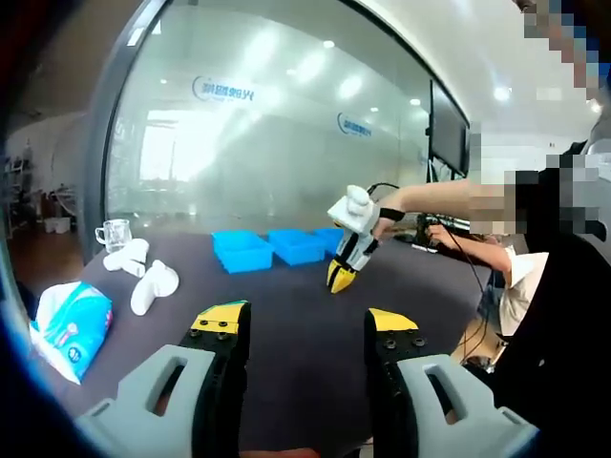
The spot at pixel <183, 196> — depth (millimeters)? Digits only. 587
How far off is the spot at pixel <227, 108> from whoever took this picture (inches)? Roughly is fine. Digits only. 23
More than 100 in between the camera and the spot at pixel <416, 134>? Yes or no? no
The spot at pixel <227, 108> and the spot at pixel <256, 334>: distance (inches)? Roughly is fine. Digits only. 27
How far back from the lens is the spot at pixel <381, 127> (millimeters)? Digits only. 1031
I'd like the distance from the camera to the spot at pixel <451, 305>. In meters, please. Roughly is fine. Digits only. 0.32
